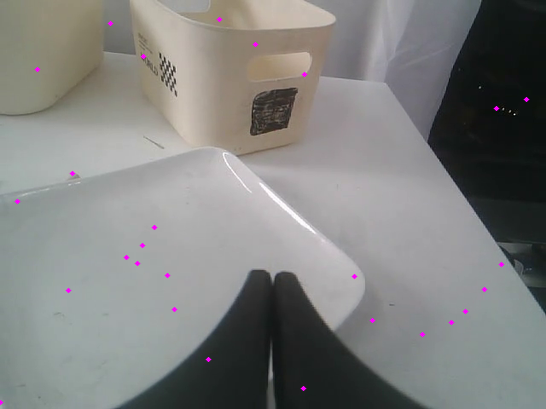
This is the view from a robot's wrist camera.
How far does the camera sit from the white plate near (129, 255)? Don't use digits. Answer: Thirty-four centimetres.
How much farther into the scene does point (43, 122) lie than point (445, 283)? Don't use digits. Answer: Fifteen centimetres.
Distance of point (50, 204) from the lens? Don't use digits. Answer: Thirty-seven centimetres.
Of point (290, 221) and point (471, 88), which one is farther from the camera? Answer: Point (471, 88).
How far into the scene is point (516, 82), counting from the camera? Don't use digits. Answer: One hundred four centimetres.
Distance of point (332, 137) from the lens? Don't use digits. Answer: Fifty-six centimetres.
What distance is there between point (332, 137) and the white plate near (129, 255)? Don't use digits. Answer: Thirty-two centimetres.
